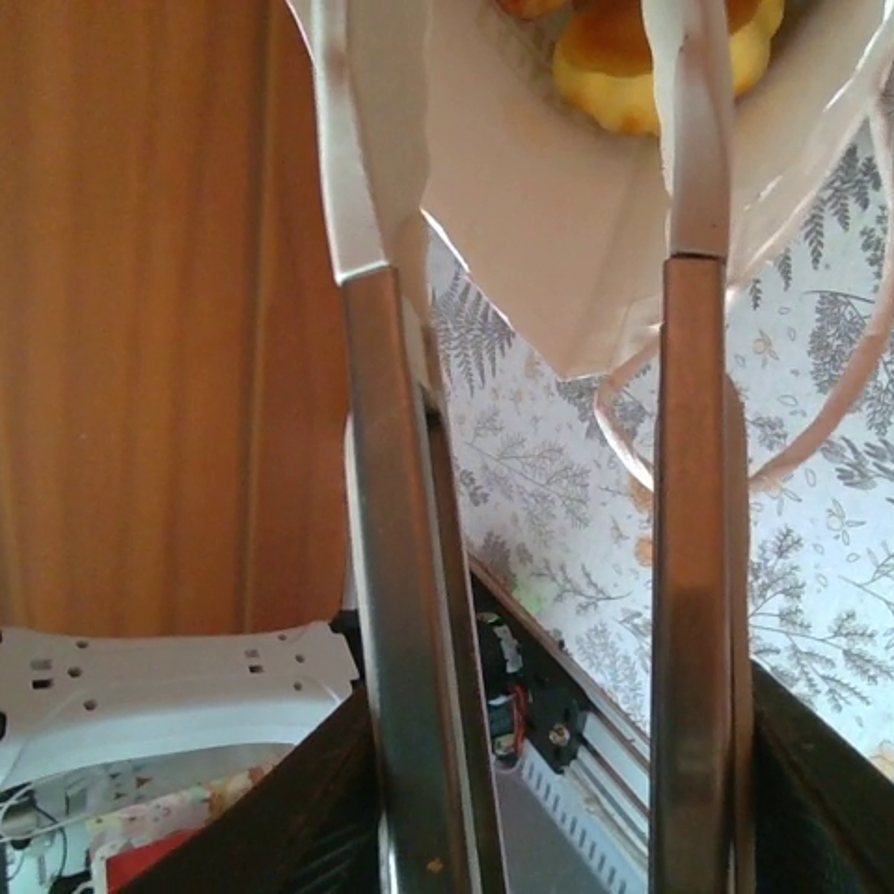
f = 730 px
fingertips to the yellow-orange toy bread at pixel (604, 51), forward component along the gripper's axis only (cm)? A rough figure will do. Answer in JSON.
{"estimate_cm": 23}
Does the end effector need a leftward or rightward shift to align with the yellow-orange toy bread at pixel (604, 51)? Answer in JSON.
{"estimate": "right"}
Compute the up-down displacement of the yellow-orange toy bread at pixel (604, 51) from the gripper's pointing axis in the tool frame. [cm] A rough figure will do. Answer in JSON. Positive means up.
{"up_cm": 8}
